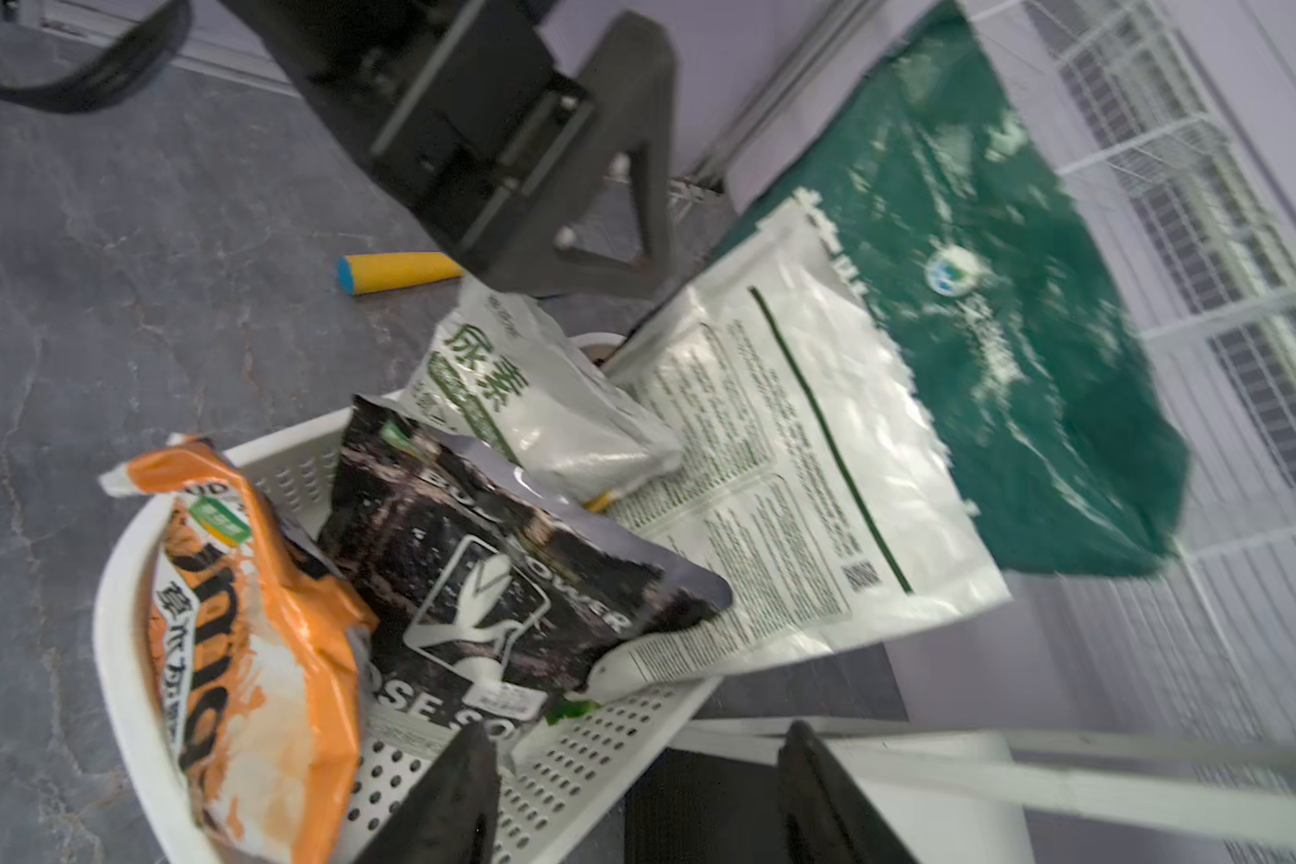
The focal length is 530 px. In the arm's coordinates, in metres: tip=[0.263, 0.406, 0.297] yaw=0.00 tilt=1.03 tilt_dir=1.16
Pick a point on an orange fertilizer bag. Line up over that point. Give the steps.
Orange fertilizer bag: pixel (250, 650)
Going straight down, the gripper lands at: (386, 733)
Gap right in the image ≈ -0.065 m
Gap up in the image ≈ 0.025 m
Image right, in the arm's axes = (cos(yaw), sin(yaw)) = (cos(0.00), sin(0.00)) = (1.000, 0.000)
Image up, in the arm's axes = (-sin(yaw), cos(yaw)) = (0.000, 1.000)
Move = gap right · image right + gap up · image up = -0.065 · (1.000, 0.000) + 0.025 · (0.000, 1.000) = (-0.065, 0.025) m
New position = tip + move = (0.263, 0.406) + (-0.065, 0.025) = (0.198, 0.431) m
Length of the move = √((-0.065)² + 0.025²) = 0.070 m
Lined up already (within 0.02 m)? 0.070 ≥ 0.02, so no
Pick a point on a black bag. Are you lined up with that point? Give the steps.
Black bag: pixel (510, 585)
Going straight down, the gripper lands at: (386, 733)
Gap right in the image ≈ 0.032 m
Gap up in the image ≈ 0.061 m
Image right, in the arm's axes = (cos(yaw), sin(yaw)) = (cos(0.00), sin(0.00)) = (1.000, 0.000)
Image up, in the arm's axes = (-sin(yaw), cos(yaw)) = (0.000, 1.000)
Move = gap right · image right + gap up · image up = 0.032 · (1.000, 0.000) + 0.061 · (0.000, 1.000) = (0.032, 0.061) m
New position = tip + move = (0.263, 0.406) + (0.032, 0.061) = (0.295, 0.467) m
Length of the move = √(0.032² + 0.061²) = 0.069 m
Lined up (within 0.02 m)? 0.069 ≥ 0.02, so no
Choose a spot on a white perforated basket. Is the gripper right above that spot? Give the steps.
White perforated basket: pixel (569, 781)
Going straight down, the gripper lands at: (386, 733)
Gap right in the image ≈ 0.104 m
Gap up in the image ≈ -0.024 m
Image right, in the arm's axes = (cos(yaw), sin(yaw)) = (cos(0.00), sin(0.00)) = (1.000, 0.000)
Image up, in the arm's axes = (-sin(yaw), cos(yaw)) = (0.000, 1.000)
Move = gap right · image right + gap up · image up = 0.104 · (1.000, 0.000) + (-0.024) · (0.000, 1.000) = (0.104, -0.024) m
New position = tip + move = (0.263, 0.406) + (0.104, -0.024) = (0.367, 0.382) m
Length of the move = √(0.104² + (-0.024)²) = 0.107 m
Lined up (within 0.02 m)? 0.107 ≥ 0.02, so no
